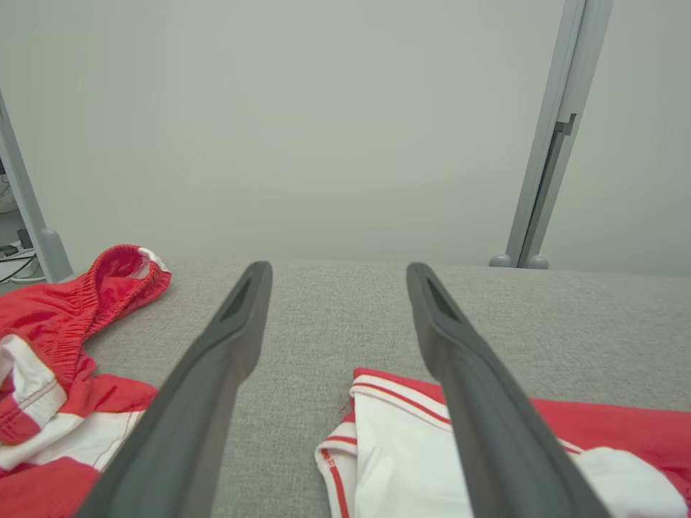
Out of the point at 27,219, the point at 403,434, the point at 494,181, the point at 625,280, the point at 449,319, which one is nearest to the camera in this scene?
the point at 449,319

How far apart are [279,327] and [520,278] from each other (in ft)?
0.836

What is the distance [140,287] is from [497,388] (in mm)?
313

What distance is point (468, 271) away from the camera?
38.0cm

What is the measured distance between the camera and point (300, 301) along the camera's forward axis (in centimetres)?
32.2

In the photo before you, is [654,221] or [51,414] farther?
[654,221]

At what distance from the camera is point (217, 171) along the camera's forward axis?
65.3 cm

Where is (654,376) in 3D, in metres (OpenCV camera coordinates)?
(0.215, 0.082, 0.235)

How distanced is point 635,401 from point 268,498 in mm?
229

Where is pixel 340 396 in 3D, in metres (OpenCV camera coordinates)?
(-0.003, 0.087, 0.226)

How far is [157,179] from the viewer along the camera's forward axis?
672 mm

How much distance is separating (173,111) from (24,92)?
290mm

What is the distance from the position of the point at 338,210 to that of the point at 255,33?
319 mm

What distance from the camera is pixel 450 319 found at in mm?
81

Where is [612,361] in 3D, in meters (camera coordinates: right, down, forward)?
(0.195, 0.075, 0.250)

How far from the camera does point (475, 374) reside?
6.9 centimetres

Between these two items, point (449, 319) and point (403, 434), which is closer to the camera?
point (449, 319)

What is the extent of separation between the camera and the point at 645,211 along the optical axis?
606mm

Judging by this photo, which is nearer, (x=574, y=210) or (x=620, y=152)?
(x=620, y=152)

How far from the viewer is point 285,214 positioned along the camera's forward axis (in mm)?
681

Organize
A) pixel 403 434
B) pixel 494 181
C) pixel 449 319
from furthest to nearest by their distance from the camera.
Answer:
pixel 494 181
pixel 403 434
pixel 449 319

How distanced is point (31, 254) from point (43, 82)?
0.774 metres

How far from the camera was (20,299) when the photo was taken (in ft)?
0.889
